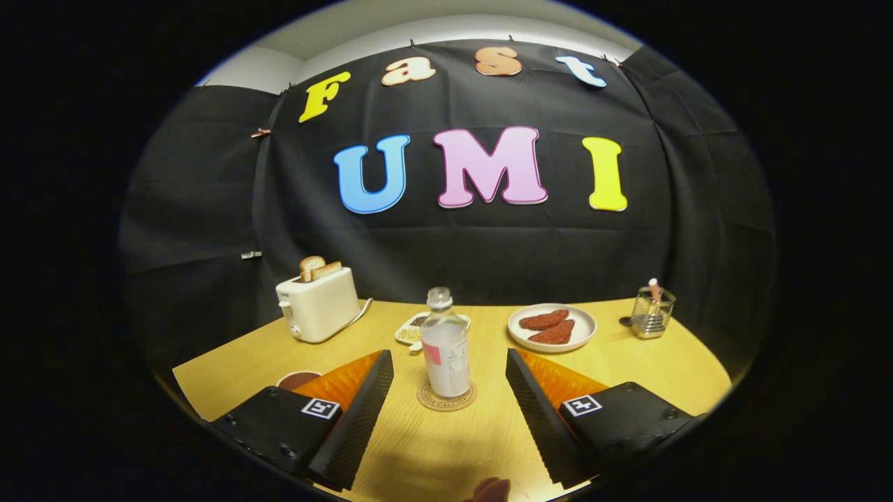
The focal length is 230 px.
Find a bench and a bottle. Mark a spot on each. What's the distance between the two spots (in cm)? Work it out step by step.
Bench: at (628, 362), depth ≈ 29.5 cm
Bottle: at (446, 345), depth ≈ 24.7 cm
Offset across the image ≈ 36.1 cm
Depth offset = 29.5 − 24.7 = 4.8 cm
Total distance = √(offset across the image² + depth offset²) = √(36.1² + 4.8²) = 36.4 cm
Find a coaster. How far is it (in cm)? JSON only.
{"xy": [446, 397], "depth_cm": 26.4}
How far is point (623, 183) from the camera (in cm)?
58.2
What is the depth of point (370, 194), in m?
0.756
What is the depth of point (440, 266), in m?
0.766
